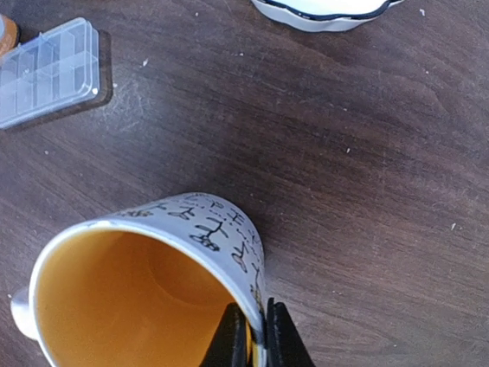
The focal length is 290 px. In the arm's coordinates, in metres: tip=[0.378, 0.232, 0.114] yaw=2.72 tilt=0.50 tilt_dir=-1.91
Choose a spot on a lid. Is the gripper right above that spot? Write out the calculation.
Lid: at (50, 74)
Going straight down, the gripper lands at: (256, 314)
Error right in the image ≈ -0.161 m
Error up in the image ≈ 0.130 m
Image right, in the arm's axes = (cos(yaw), sin(yaw)) = (cos(2.72), sin(2.72)) = (-0.912, 0.409)
Image up, in the arm's axes = (-sin(yaw), cos(yaw)) = (-0.409, -0.912)
Move = error right × image right + error up × image up = -0.161 × (-0.912, 0.409) + 0.130 × (-0.409, -0.912) = (0.094, -0.184) m
Goal = tip + move = (0.378, 0.232) + (0.094, -0.184) = (0.472, 0.048) m
Distance to move = √(0.094² + (-0.184)²) = 0.207 m
Lined up (within 0.02 m)? 0.207 ≥ 0.02, so no
